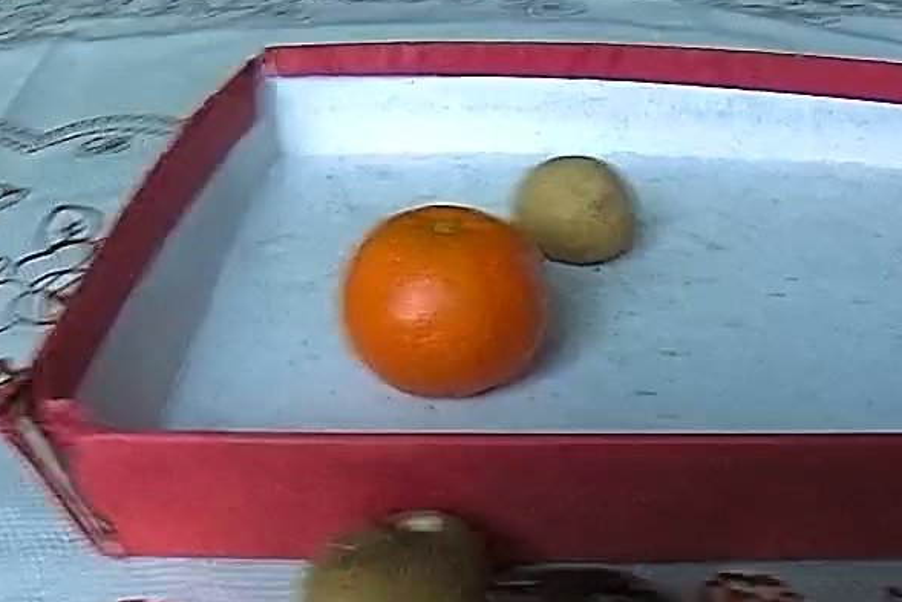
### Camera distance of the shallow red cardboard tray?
18.2 centimeters.

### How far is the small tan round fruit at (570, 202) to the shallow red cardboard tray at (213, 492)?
12.9 centimeters.

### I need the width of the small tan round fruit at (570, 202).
3.0 centimeters.

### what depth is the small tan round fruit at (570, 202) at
27.7 centimeters.

